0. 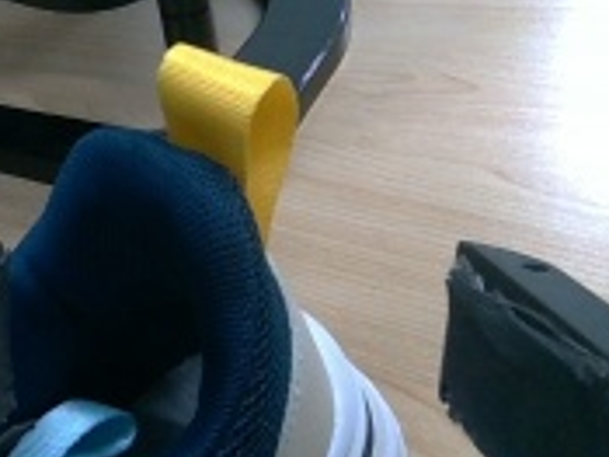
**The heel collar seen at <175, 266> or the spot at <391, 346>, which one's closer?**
heel collar seen at <175, 266>

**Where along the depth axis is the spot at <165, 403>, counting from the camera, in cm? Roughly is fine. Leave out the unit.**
17

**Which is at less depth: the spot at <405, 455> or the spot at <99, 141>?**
spot at <99, 141>

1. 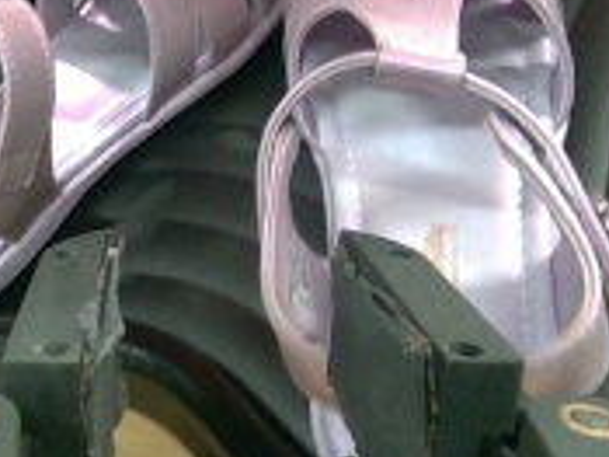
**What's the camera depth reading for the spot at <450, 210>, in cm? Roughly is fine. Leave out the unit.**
19

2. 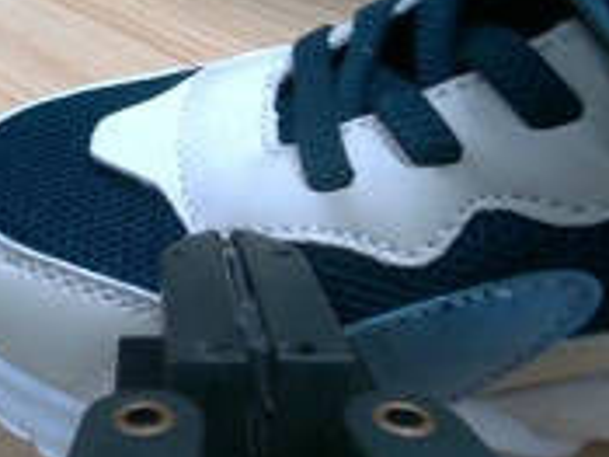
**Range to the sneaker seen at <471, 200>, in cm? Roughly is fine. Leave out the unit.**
12

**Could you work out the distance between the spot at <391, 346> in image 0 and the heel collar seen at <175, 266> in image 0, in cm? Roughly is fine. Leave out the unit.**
11

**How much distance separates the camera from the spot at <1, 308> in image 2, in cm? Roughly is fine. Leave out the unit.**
13

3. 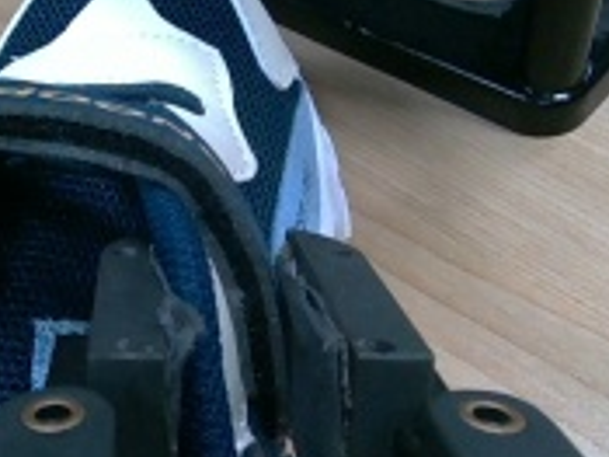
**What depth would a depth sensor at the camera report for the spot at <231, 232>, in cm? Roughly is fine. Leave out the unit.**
10

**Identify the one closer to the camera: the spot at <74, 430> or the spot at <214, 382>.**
spot at <74, 430>

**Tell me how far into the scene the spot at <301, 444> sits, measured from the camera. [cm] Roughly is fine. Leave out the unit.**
9

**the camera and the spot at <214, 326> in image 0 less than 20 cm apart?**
Yes

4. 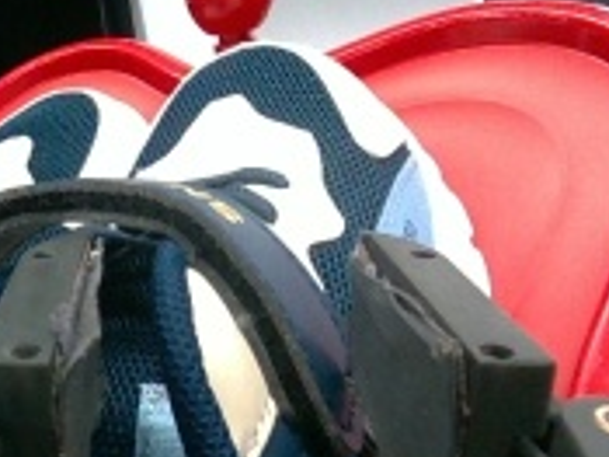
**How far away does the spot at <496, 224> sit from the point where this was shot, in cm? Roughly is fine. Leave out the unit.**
21

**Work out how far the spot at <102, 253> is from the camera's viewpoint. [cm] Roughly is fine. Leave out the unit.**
9

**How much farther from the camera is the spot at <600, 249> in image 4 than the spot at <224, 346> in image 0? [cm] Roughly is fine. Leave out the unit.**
8

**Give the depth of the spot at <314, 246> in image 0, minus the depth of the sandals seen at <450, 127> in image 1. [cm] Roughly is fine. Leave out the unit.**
6

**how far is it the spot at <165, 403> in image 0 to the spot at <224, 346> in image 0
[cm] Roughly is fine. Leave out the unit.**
6

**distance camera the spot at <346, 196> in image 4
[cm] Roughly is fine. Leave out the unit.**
16

